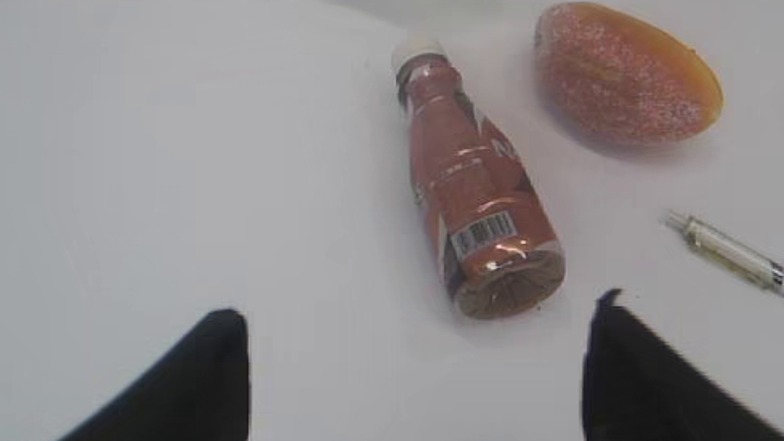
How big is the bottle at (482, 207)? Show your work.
Real size: about 15.1 cm
Edges: (431, 53), (518, 315)
Size in the image = sqrt((518 - 431)^2 + (315 - 53)^2) = 276 px
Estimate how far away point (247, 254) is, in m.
0.405
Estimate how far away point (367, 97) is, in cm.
47.4
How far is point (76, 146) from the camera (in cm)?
44.5
